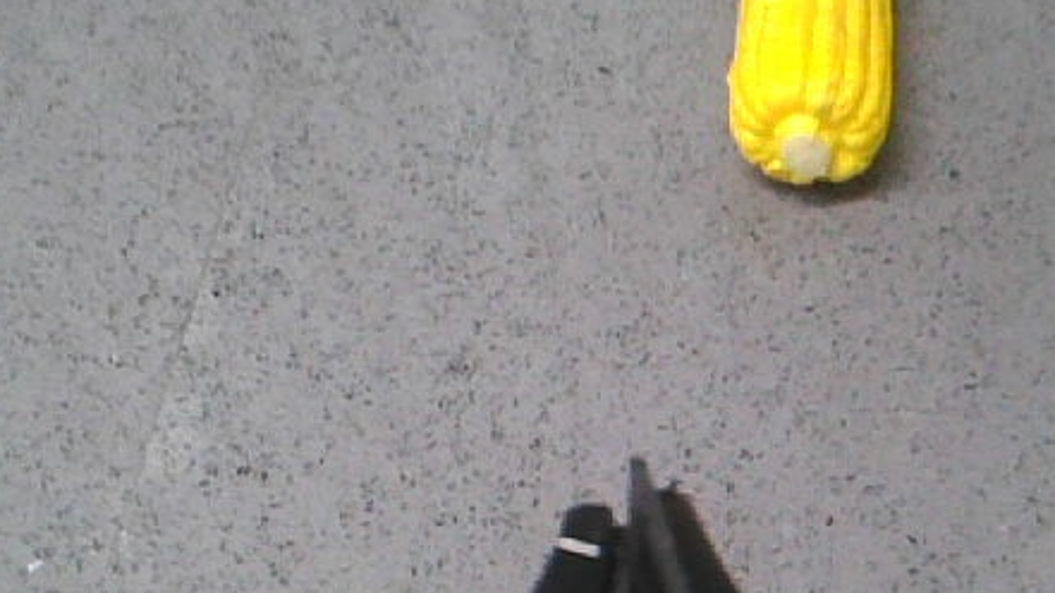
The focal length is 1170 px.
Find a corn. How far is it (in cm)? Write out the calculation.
Position in the image: (814, 68)
Endpoints: (741, 1), (892, 9)
Size in the image = sqrt((892 - 741)^2 + (9 - 1)^2) = 151 px
Real size ≈ 4.8 cm
Depth = focal length * real size / size in the image = 1170 * 4.8 / 151 = 37.2 cm
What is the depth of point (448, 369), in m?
0.34
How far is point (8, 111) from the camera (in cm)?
42.3
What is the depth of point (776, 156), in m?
0.36
